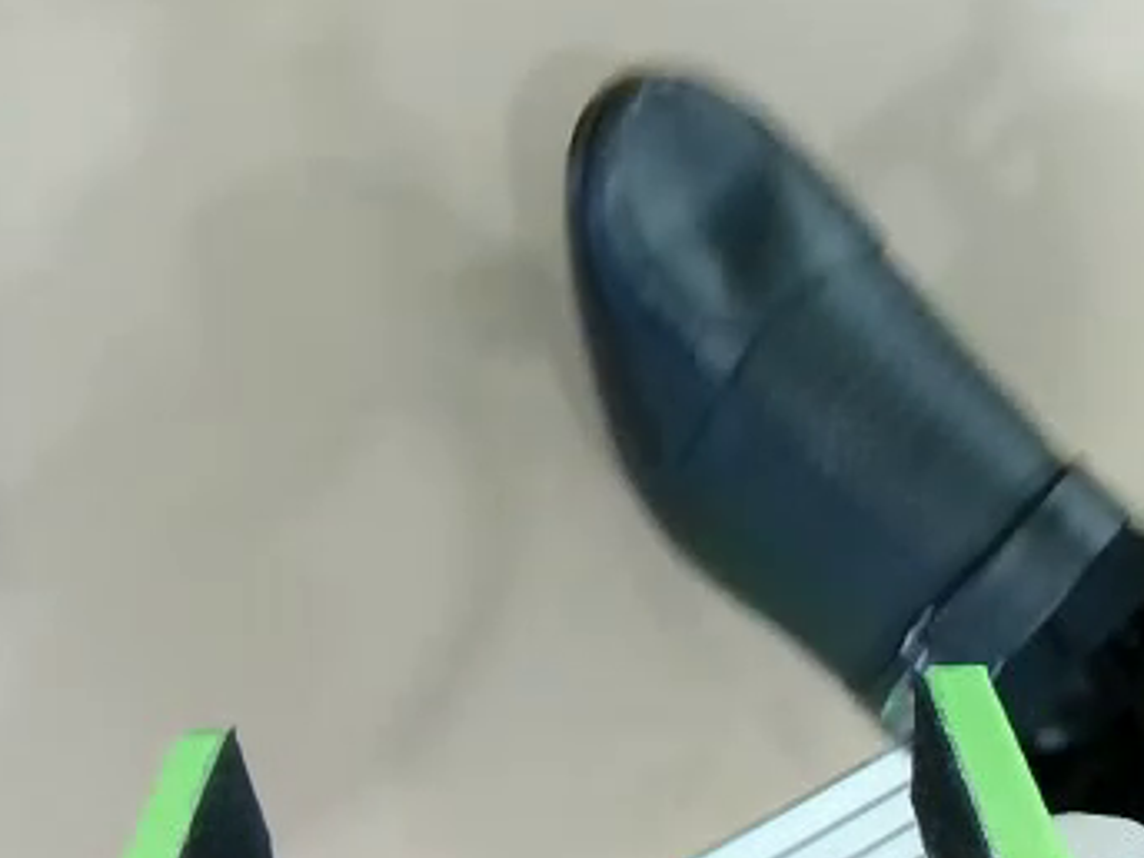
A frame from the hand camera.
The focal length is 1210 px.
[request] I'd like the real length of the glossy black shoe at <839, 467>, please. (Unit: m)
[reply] 0.196 metres.
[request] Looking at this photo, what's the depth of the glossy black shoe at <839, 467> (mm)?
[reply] 289 millimetres.
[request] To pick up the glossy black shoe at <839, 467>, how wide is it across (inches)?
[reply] 3.6 inches.
